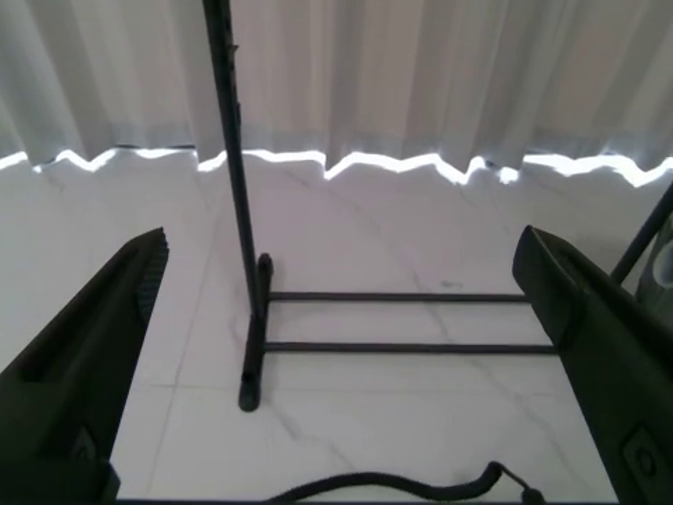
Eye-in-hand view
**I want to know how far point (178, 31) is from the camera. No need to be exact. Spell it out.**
four feet

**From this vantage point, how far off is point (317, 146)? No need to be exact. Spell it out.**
five feet

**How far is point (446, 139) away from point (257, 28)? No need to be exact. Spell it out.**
two feet

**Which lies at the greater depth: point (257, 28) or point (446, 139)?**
point (446, 139)

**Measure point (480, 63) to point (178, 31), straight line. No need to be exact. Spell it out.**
three feet

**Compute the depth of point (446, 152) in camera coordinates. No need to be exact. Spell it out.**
five feet

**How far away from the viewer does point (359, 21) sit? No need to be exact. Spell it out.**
four feet

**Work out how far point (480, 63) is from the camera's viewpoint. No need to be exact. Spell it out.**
four feet

